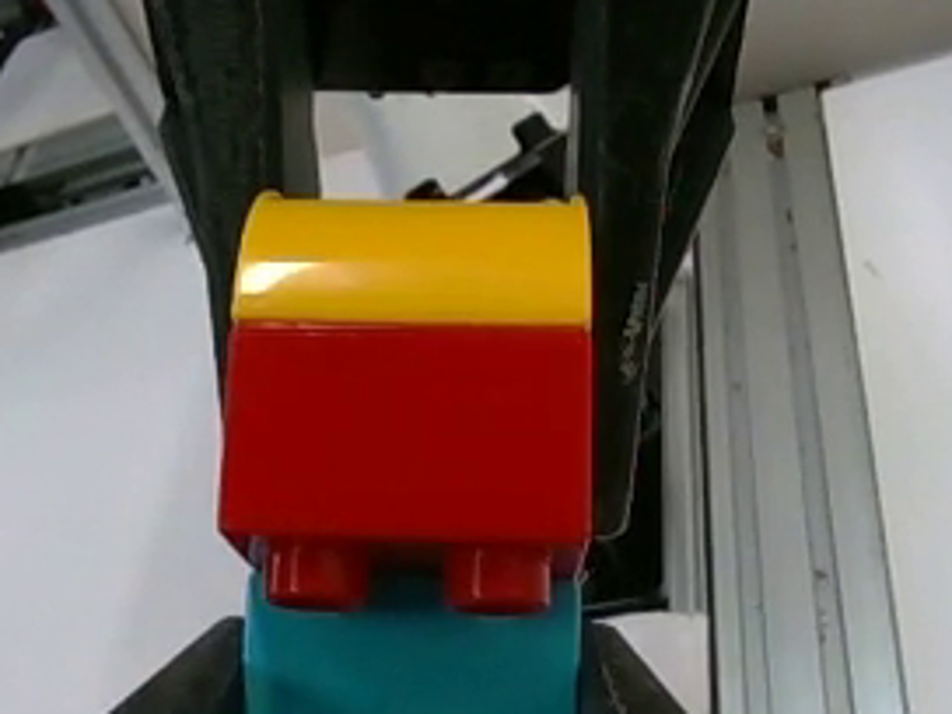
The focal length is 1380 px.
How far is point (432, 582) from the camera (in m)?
0.124
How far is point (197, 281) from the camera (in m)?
0.828
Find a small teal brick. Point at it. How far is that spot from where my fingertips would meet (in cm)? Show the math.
Where the fingertips would meet: pixel (414, 653), depth ≈ 14.9 cm
Small teal brick: pixel (404, 687), depth ≈ 12.5 cm
Ahead = object depth - fingertip depth = 12.5 - 14.9 = -2.4 cm
Right of the fingertips ≈ 0.0 cm
Down from the fingertips ≈ 0.0 cm
Total distance = √(ahead² + right² + down²) = √((-2.4)² + 0.0² + 0.0²) = 2.4 cm
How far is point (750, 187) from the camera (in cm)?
70.5
